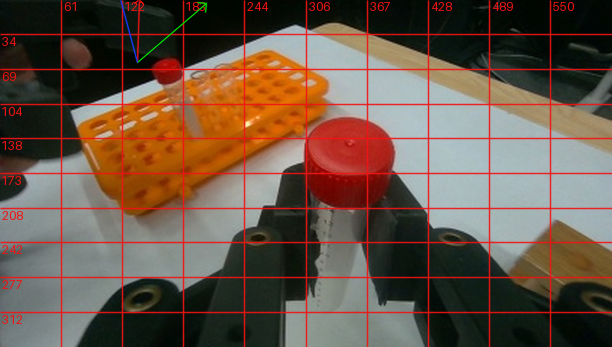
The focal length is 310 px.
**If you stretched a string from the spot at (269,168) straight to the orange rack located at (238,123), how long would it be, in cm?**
5.5 centimetres

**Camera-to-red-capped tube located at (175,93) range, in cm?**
24.8 centimetres

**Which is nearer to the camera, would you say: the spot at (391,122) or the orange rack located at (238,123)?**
the orange rack located at (238,123)

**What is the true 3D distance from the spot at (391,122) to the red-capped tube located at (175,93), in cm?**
23.5 centimetres

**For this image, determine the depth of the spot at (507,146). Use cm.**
32.3 centimetres

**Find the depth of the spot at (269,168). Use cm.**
32.4 centimetres

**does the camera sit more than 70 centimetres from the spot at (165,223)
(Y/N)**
N

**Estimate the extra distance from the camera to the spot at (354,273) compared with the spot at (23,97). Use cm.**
12.9 centimetres

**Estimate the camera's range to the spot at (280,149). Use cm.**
34.3 centimetres

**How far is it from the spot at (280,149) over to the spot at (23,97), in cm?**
24.5 centimetres

